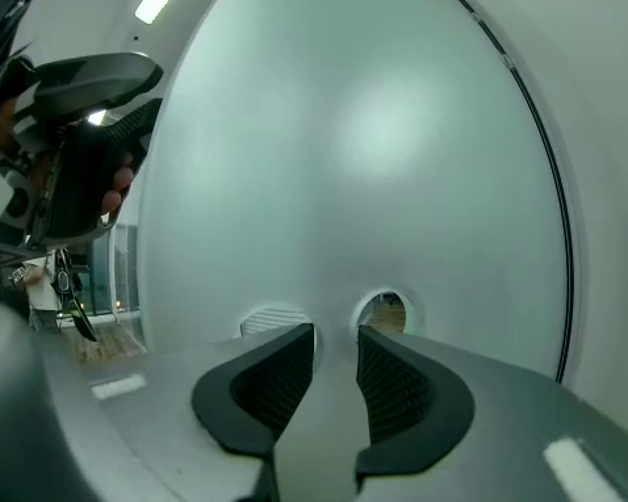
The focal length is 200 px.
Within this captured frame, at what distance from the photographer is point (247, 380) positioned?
64 millimetres

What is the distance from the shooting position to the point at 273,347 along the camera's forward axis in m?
0.080

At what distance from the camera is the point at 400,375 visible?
0.067 metres

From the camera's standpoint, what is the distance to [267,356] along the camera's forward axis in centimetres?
7.3

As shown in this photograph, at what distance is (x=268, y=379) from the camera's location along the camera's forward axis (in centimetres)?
7.3

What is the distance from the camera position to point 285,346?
0.083 m
